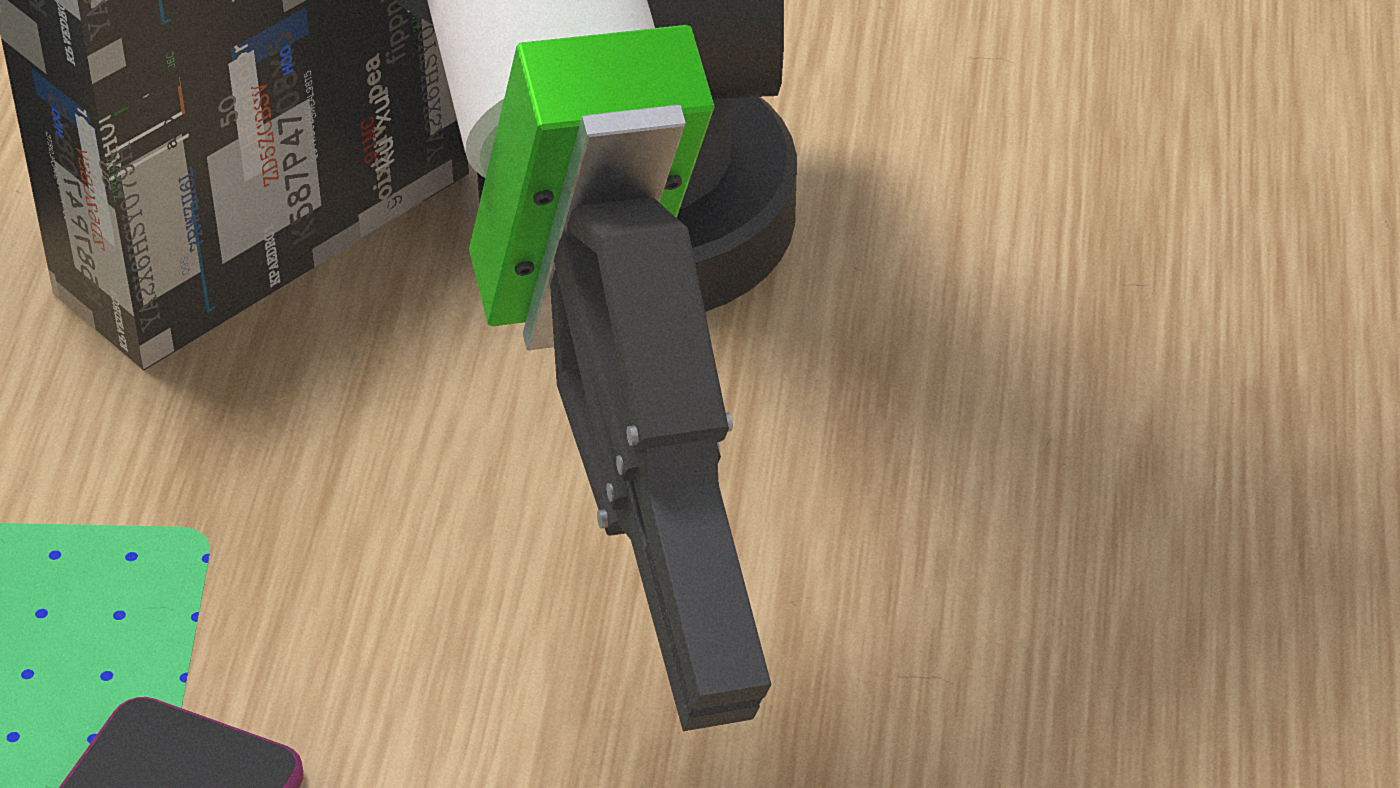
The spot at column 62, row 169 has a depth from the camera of 1114 mm.
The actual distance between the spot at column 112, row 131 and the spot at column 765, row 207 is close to 248 mm.
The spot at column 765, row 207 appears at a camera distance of 1168 mm.
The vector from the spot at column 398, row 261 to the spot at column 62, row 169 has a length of 144 mm.
